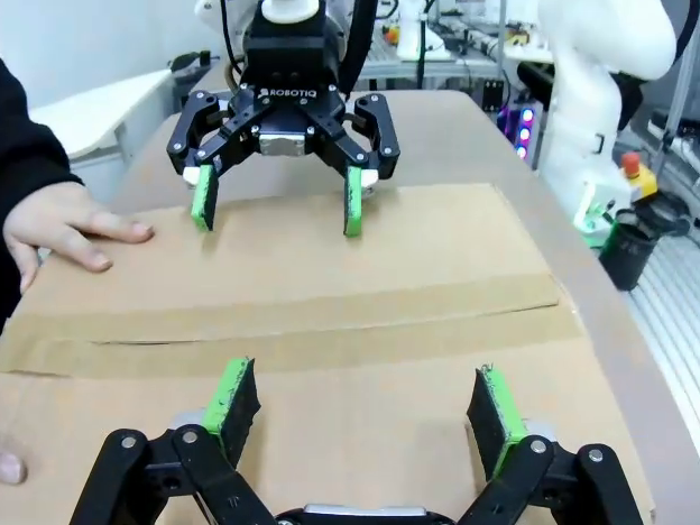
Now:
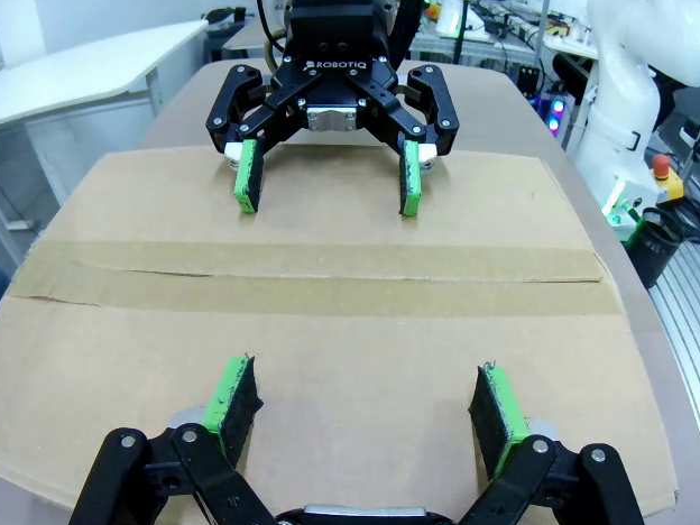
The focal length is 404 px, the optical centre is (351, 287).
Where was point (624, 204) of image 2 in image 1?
[597, 209]
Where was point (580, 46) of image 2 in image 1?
[541, 52]
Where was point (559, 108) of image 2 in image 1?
[528, 116]
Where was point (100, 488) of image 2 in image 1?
on the gripper
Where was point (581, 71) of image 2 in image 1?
[546, 77]
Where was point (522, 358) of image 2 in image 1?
hidden
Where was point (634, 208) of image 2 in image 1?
[607, 211]
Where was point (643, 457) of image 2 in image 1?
hidden
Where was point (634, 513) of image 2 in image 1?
on the gripper
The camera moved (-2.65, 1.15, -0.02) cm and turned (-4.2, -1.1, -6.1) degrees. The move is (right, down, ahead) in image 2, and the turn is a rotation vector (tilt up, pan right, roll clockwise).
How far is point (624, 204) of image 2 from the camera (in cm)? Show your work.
Match in image 1: (597, 209)
Lens distortion: too large to triangulate
Depth: about 58.7 cm
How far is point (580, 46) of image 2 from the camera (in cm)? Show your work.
Match in image 1: (541, 52)
Lens distortion: too large to triangulate
Depth: about 151.6 cm
